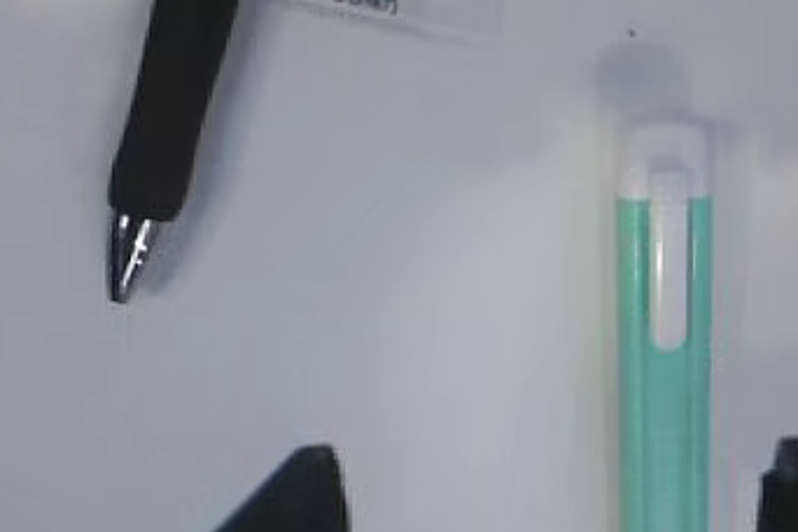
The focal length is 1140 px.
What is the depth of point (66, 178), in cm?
18.6
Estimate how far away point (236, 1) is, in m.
0.175
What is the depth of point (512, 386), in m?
0.200
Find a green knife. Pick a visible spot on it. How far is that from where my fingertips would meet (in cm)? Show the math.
Where the fingertips would meet: at (548, 475), depth ~ 12.1 cm
Green knife: at (663, 465), depth ~ 19.6 cm
Ahead = object depth - fingertip depth = 19.6 - 12.1 = 7.5 cm
Right of the fingertips ~ 1.9 cm
Down from the fingertips ~ 1.4 cm
Total distance = sqrt(ahead**2 + right**2 + down**2) = sqrt(7.5**2 + 1.9**2 + 1.4**2) = 7.9 cm
